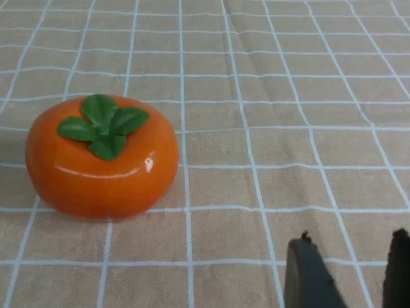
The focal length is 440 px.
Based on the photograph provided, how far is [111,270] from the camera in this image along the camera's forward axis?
244 mm

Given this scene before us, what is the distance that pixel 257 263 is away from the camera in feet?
0.83

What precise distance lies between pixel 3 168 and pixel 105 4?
0.26 meters

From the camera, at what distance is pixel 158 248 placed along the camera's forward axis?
256 mm

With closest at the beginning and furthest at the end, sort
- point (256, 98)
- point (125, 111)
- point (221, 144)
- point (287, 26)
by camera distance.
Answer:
point (125, 111) → point (221, 144) → point (256, 98) → point (287, 26)

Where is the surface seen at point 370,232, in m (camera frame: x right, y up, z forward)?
(0.100, -0.048, 0.274)

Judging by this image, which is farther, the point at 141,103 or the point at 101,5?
the point at 101,5

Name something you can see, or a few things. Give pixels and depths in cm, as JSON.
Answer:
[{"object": "persimmon", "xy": [103, 157], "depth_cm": 23.3}]

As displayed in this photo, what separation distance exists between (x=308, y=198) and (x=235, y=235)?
58 millimetres

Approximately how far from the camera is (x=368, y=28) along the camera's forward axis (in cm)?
47.2

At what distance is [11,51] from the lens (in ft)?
1.34

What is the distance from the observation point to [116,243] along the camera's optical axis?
25.7 cm

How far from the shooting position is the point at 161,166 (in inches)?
9.60

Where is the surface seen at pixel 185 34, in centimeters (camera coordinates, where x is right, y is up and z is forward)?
(-2.0, 11.9, 44.9)

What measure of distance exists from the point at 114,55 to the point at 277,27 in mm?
172

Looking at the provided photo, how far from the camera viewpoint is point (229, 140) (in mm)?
332

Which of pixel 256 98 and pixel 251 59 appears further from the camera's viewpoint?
pixel 251 59

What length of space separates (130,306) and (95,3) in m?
0.37
